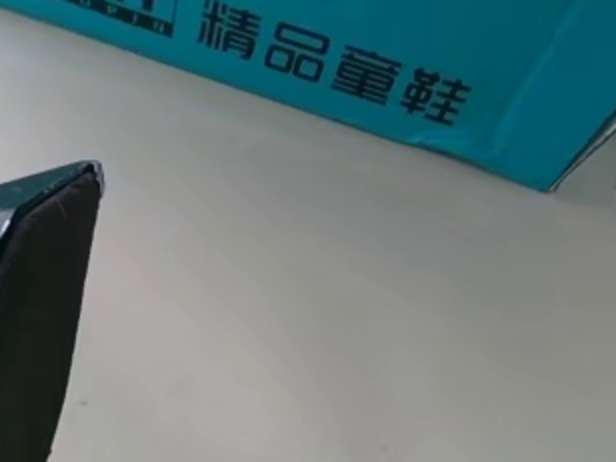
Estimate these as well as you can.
Q: I want to know how far the blue shoebox at (x=257, y=31) is from the camera. (in inches) Return JSON.
A: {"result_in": 8.4}
Q: depth from camera for point (x=269, y=129)
(in inches) Return JSON.
A: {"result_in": 9.1}
Q: What's the range from the camera to point (x=245, y=139) in inches? Return JSON.
A: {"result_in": 9.0}
Q: Is point (x=601, y=41) nearer the camera than point (x=281, y=121) is? Return JSON.
A: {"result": true}
